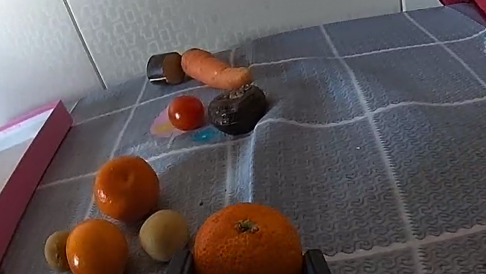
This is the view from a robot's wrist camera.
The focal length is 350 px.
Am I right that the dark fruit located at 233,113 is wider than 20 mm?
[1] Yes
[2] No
[1] Yes
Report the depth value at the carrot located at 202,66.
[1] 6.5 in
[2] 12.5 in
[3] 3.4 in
[2] 12.5 in
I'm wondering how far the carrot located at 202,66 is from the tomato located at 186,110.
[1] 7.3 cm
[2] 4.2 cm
[1] 7.3 cm
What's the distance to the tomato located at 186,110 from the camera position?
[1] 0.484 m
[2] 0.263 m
[2] 0.263 m
